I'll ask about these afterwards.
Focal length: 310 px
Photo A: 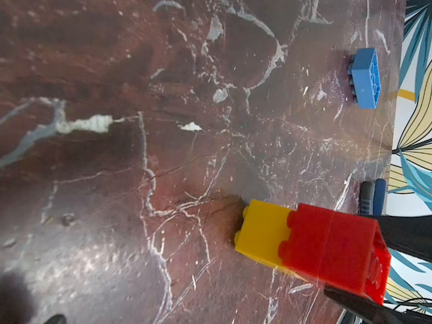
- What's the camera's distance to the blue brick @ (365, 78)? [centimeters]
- ~34.5 centimeters.
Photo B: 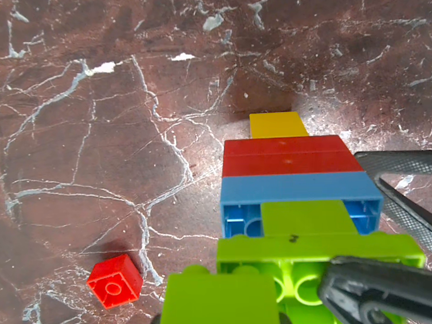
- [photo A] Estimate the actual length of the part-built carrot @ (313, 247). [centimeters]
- ~8.0 centimeters.
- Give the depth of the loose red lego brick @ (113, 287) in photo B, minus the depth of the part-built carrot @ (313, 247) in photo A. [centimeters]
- 10.8 centimeters.
